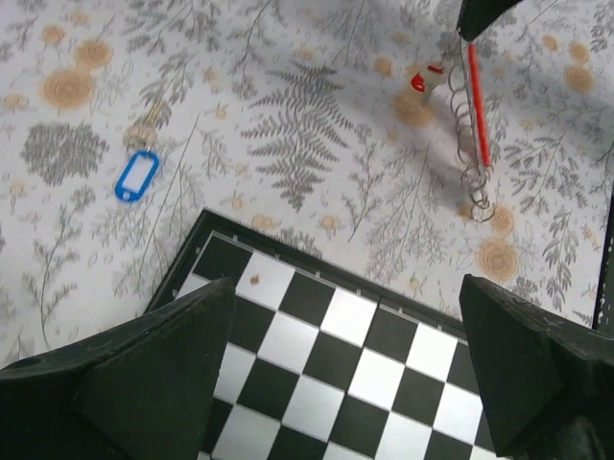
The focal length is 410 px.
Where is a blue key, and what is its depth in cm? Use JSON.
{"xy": [137, 177], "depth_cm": 34.0}
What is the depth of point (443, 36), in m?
0.458
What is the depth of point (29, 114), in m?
0.339
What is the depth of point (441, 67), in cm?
43.5
